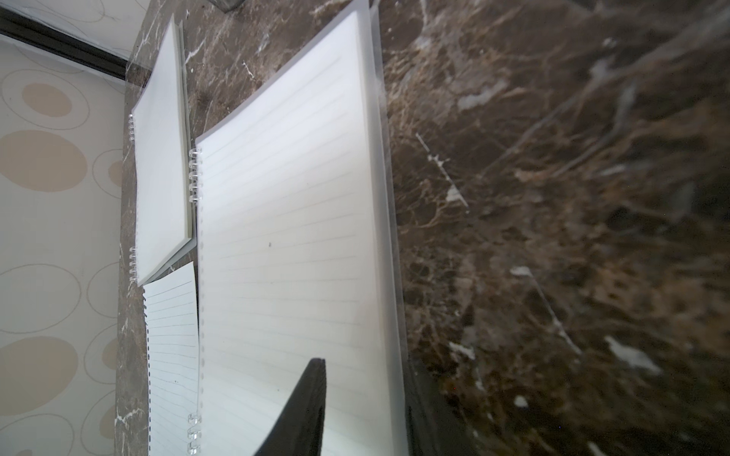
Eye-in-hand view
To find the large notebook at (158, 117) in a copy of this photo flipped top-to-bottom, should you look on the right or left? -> left
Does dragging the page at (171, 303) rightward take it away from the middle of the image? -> no
